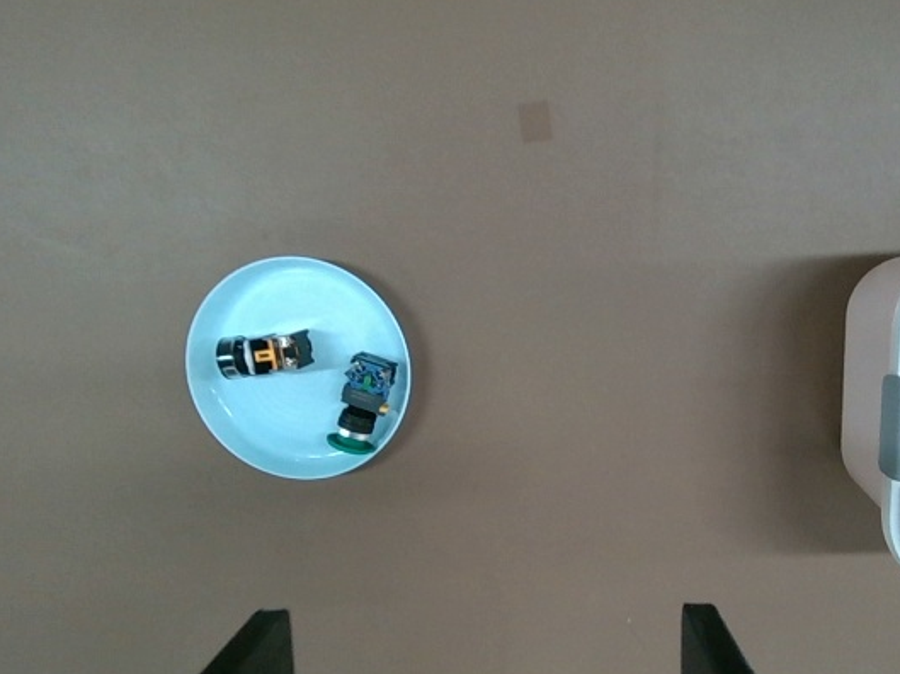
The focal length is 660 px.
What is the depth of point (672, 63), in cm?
50.2
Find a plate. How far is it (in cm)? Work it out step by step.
Location: (273, 421)
Opposite edges: (186, 368), (409, 368)
Apparent size = 409 − 186 = 223 px
Physical size ≈ 18.4 cm
Depth = focal length × physical size ÷ apparent size = 660 × 18.4 ÷ 223 = 54.5 cm
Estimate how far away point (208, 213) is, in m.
0.53
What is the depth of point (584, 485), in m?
0.57
